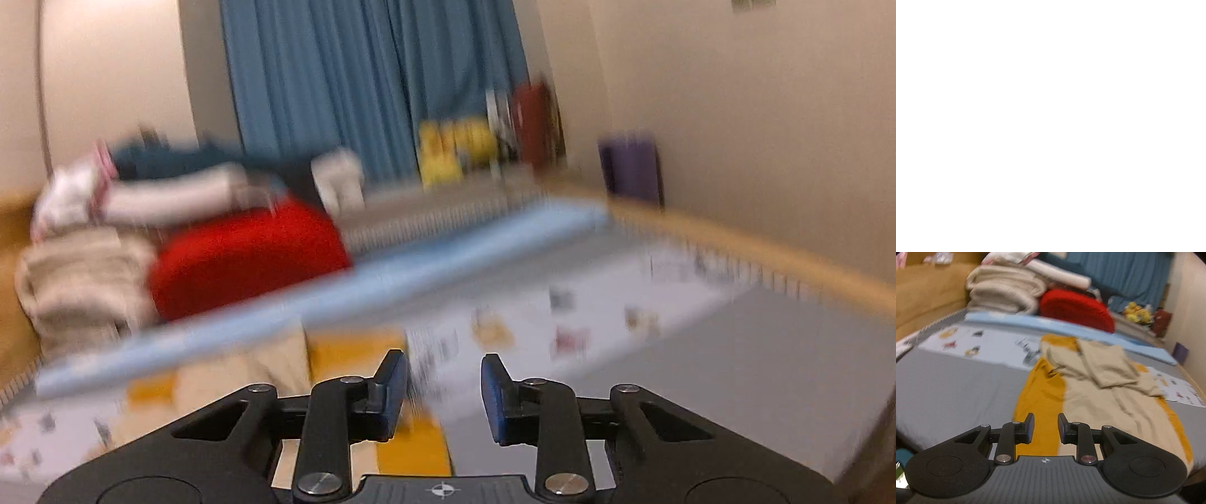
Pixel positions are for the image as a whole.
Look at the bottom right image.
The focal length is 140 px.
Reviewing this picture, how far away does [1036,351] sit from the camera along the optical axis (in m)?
0.579

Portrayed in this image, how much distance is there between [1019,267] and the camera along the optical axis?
810 millimetres

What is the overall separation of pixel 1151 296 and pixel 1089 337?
6.343 feet

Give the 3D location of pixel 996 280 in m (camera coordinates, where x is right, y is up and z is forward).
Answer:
(-0.378, 0.755, 0.840)

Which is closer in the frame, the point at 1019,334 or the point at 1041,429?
the point at 1041,429

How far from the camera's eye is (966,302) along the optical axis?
958 millimetres

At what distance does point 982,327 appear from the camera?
0.701 meters

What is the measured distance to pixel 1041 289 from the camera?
894mm

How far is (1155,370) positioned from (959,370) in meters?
1.038

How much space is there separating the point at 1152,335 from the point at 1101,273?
1.165 meters

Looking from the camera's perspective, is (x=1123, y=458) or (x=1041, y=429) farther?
(x=1041, y=429)

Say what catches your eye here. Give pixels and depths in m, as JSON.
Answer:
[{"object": "light-blue printed sheet", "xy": [989, 343], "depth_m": 0.566}, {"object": "grey-covered bed", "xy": [954, 384], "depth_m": 0.344}]

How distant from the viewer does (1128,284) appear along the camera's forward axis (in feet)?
5.194

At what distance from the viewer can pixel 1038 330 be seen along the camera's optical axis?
780 mm

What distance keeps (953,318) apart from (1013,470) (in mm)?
1060

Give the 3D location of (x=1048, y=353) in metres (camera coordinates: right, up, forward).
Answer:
(0.005, 0.102, 0.515)

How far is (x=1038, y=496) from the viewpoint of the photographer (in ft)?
0.128

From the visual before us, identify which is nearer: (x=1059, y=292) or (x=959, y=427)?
(x=959, y=427)
